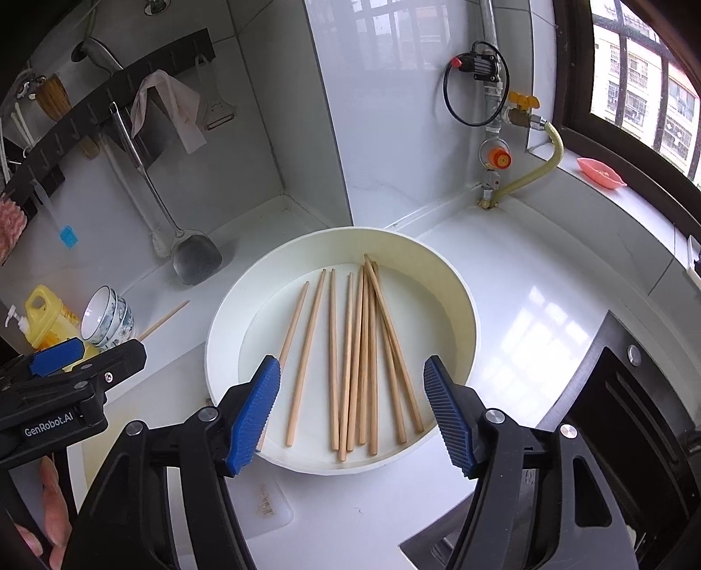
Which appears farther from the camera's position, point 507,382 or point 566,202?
point 566,202

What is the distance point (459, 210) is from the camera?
1.527 feet

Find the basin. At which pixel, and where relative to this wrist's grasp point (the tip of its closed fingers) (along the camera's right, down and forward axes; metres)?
(454, 280), offset (0.112, -0.057, 0.151)

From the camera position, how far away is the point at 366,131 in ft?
0.919

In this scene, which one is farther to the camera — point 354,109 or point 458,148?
point 458,148

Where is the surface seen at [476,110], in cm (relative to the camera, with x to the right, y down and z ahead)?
(20.6, -31.4, 33.1)

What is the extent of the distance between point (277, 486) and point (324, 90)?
426 mm

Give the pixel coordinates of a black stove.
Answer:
(635, 416)

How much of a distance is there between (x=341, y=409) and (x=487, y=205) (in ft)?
1.445

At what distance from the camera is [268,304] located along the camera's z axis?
14.45 inches

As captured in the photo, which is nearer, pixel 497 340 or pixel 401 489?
pixel 401 489

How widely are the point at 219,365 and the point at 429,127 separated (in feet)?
1.380

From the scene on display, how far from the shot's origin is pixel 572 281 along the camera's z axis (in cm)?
33.2

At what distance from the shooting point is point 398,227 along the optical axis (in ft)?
1.328

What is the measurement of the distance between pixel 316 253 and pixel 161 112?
0.369 meters

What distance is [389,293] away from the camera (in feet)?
1.139

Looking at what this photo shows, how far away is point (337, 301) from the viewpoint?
1.154 feet

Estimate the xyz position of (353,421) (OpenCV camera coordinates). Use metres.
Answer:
(0.002, 0.121, 0.249)

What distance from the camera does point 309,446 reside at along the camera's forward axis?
9.56 inches
